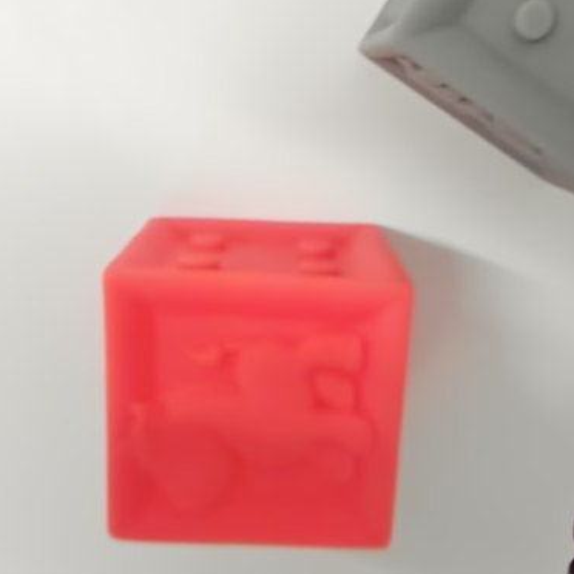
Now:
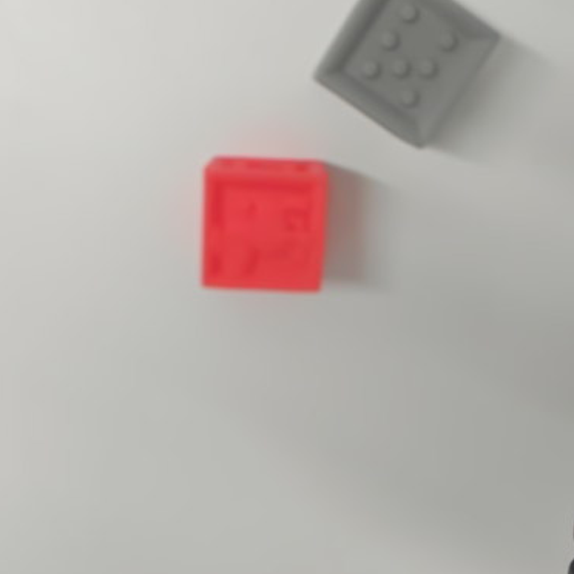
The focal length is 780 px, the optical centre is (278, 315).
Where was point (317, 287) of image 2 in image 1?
[382, 542]
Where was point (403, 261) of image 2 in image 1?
[540, 425]
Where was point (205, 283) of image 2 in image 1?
[118, 531]
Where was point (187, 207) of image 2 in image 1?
[101, 319]
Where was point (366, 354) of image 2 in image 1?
out of view
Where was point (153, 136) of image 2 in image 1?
[25, 176]
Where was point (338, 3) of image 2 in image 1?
out of view
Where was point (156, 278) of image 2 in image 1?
[43, 455]
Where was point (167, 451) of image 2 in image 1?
out of view
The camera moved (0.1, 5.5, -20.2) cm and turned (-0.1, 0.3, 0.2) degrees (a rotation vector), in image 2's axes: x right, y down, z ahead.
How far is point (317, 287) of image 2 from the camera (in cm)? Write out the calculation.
Same point in image 1: (382, 542)
Lens distortion: small
With the camera's turn undone = (382, 542) rotated by (0.1, -0.3, -0.2) degrees = (379, 540)
Parallax in y = 540 - 287 = 253 px
Pixels from centre = 540 - 315 = 225 px
Depth = (focal length × move down - pixels from centre × move ahead) / parallax = (780 × 5.5 - 225 × (-20.2)) / 253 = (4290 - (-4545)) / 253 = 8835 / 253 = 34.9 cm
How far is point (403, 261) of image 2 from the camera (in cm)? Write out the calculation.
Same point in image 1: (540, 425)
Lens distortion: small
With the camera's turn undone = (540, 425) rotated by (0.1, -0.3, -0.2) degrees = (536, 423)
Parallax in y = 423 - 261 = 162 px
Pixels from centre = 423 - 315 = 108 px
Depth = (focal length × move down - pixels from centre × move ahead) / parallax = (780 × 5.5 - 108 × (-20.2)) / 162 = (4290 - (-2181.6)) / 162 = 6471.6 / 162 = 39.9 cm
